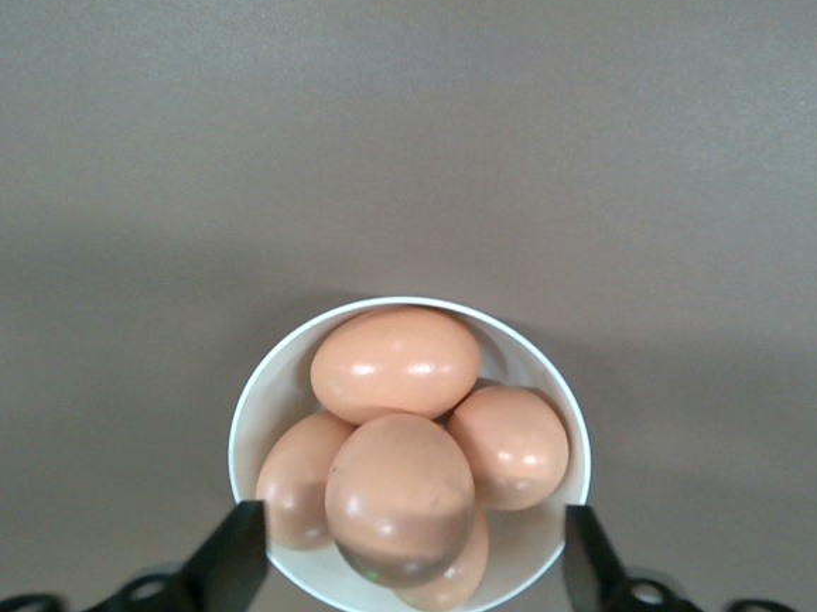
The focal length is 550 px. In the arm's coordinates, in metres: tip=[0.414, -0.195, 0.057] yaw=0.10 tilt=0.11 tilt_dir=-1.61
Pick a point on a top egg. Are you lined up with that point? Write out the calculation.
Top egg: pixel (400, 498)
Spot straight below the gripper: (419, 519)
Error right in the image ≈ -0.004 m
Error up in the image ≈ 0.011 m
Image right, in the arm's axes = (cos(yaw), sin(yaw)) = (cos(0.10), sin(0.10)) = (0.995, 0.100)
Image up, in the arm's axes = (-sin(yaw), cos(yaw)) = (-0.100, 0.995)
Move = error right · image right + error up · image up = -0.004 · (0.995, 0.100) + 0.011 · (-0.100, 0.995) = (-0.005, 0.011) m
Target = tip + move = (0.414, -0.195) + (-0.005, 0.011) = (0.409, -0.184) m
Length of the move = √((-0.005)² + 0.011²) = 0.012 m
Lined up (within 0.02 m)? 0.012 < 0.02, so yes
